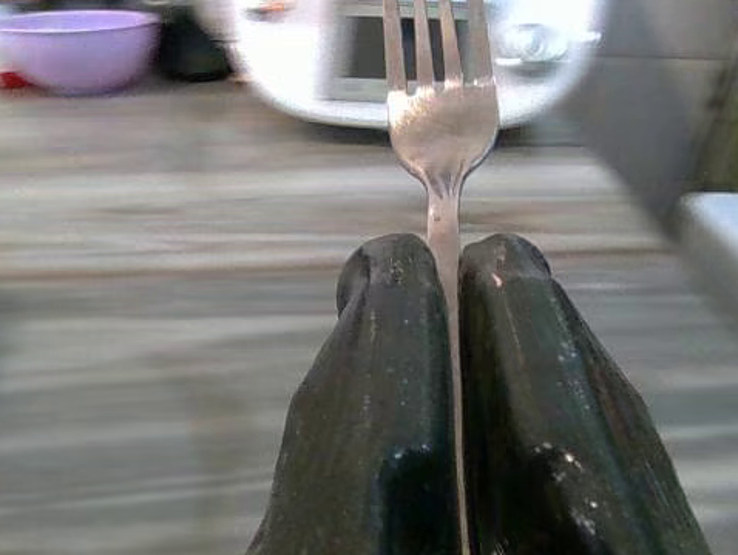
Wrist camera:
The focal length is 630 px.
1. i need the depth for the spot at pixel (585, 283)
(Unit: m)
0.295
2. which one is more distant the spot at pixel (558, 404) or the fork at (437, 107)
fork at (437, 107)
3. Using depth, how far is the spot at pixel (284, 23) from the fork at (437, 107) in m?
0.379
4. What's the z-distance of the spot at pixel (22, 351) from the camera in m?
0.244
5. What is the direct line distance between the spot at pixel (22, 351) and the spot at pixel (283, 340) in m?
0.099
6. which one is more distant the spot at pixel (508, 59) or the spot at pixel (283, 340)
spot at pixel (508, 59)
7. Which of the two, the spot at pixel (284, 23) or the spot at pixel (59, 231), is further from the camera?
spot at pixel (284, 23)
